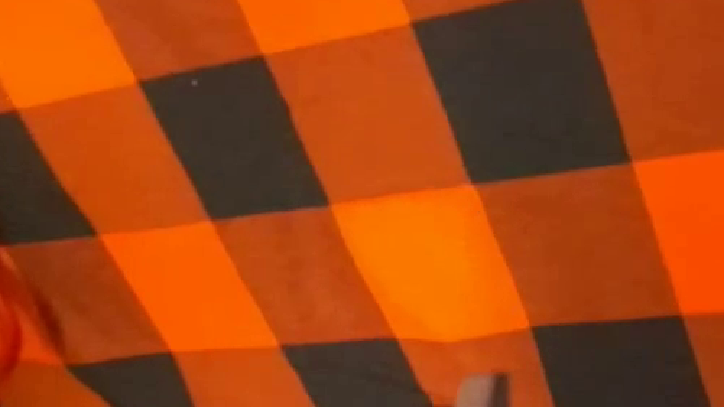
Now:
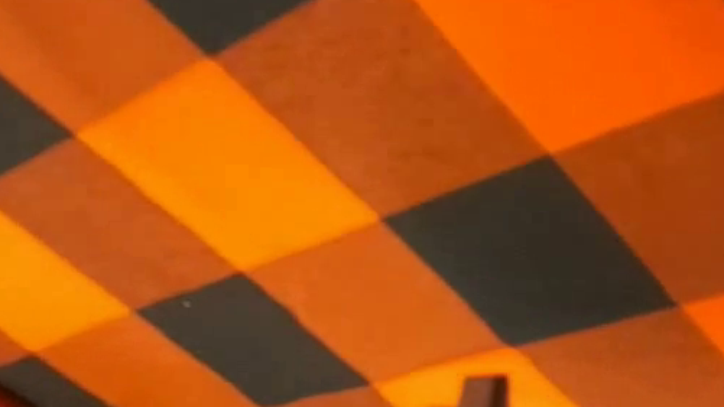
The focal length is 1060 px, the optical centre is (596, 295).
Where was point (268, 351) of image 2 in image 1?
[247, 150]
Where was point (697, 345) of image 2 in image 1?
[632, 209]
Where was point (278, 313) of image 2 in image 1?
[275, 108]
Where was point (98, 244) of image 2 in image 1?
out of view
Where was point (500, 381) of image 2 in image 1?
on the gripper
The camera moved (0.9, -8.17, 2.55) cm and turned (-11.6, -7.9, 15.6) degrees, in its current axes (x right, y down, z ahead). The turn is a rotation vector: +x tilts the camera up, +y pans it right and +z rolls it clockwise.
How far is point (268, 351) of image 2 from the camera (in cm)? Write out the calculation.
Match in image 1: (247, 150)
Lens distortion: small
Corrected for the turn = (247, 150) rotated by (11.6, 7.9, -15.6) degrees = (336, 17)
Parallax in y = 17 - 351 = -334 px
Pixels from centre = 17 - 295 = -278 px
Depth = (focal length · move down - pixels from centre · move ahead) / parallax = (1060 · (-8.17) - (-278) · 2.55) / (-334) = (-8660.2 - (-708.9)) / (-334) = -7951.3 / (-334) = 23.8 cm
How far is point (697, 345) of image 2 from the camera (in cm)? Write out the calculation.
Match in image 1: (632, 209)
Lens distortion: small
Corrected for the turn = (632, 209) rotated by (11.6, 7.9, -15.6) degrees = (727, -41)
Parallax in y = -41 - 345 = -386 px
Pixels from centre = -41 - 295 = -336 px
Depth = (focal length · move down - pixels from centre · move ahead) / parallax = (1060 · (-8.17) - (-336) · 2.55) / (-386) = (-8660.2 - (-856.8)) / (-386) = -7803.4 / (-386) = 20.2 cm
